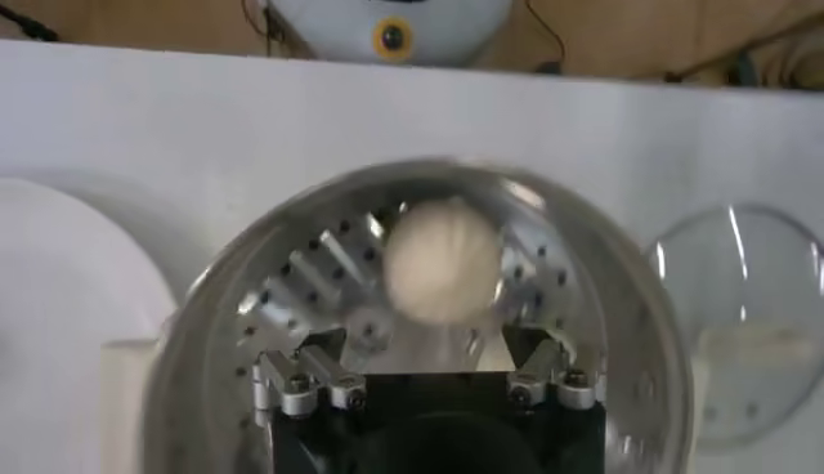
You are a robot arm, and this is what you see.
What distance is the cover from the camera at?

0.484 metres

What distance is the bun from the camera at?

0.236 metres

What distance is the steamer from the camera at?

0.285 metres

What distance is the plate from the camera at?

0.389 metres

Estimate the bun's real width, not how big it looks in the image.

0.071 metres

